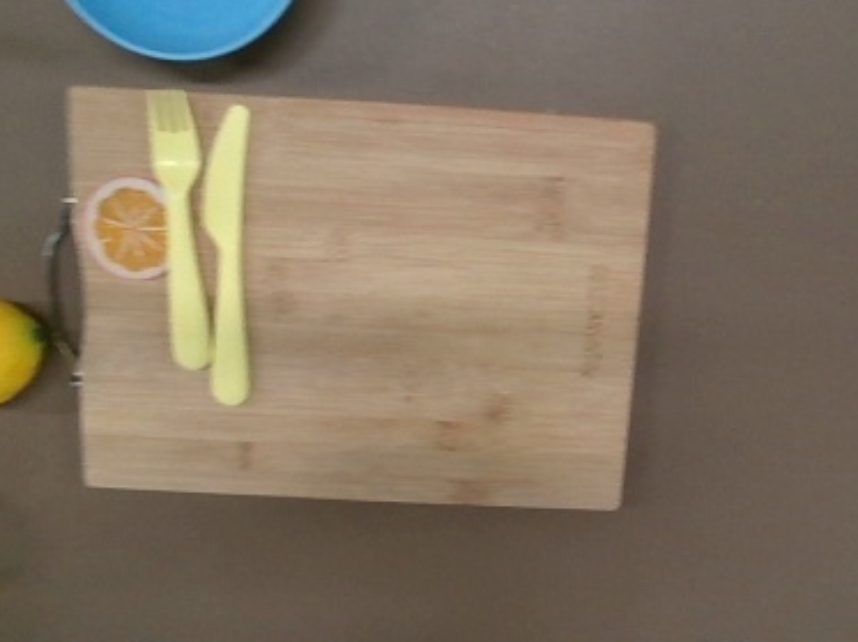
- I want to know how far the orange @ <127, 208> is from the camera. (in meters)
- That's 0.498 meters.
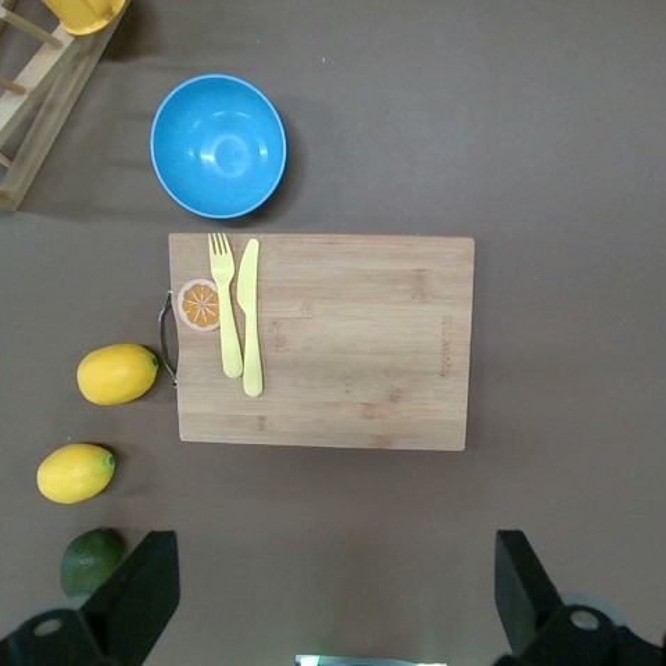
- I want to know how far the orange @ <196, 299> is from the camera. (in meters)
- That's 0.582 meters.
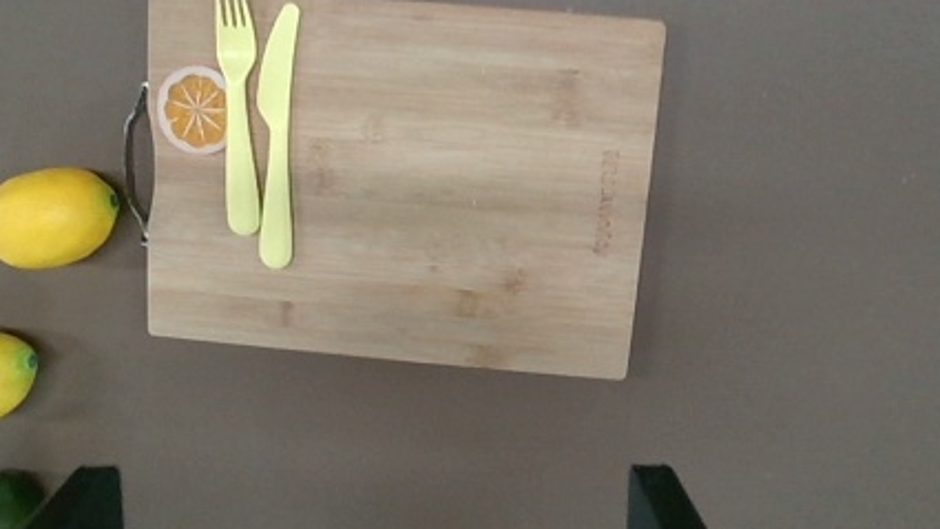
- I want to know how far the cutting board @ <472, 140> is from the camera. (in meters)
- That's 0.548 meters.
